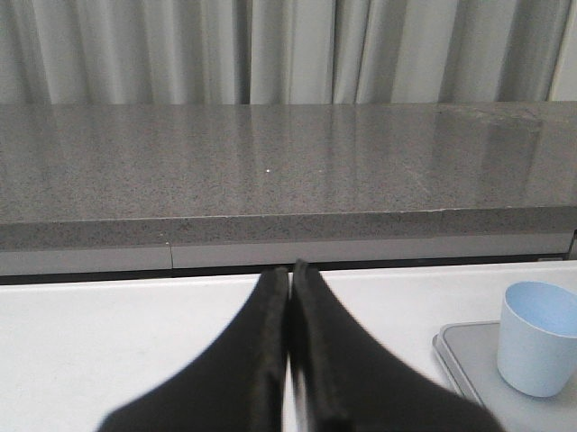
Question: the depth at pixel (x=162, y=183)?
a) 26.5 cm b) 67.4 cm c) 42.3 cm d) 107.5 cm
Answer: b)

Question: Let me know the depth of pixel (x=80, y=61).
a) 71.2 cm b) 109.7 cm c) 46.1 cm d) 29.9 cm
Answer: b)

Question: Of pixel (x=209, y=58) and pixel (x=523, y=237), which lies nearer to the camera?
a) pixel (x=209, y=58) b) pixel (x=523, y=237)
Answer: b)

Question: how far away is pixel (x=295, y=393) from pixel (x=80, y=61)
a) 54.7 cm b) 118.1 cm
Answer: b)

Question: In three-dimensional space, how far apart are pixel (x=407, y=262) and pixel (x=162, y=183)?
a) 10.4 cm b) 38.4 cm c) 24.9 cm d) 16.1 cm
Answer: b)

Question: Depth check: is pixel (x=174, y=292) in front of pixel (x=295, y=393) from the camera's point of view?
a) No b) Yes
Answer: a)

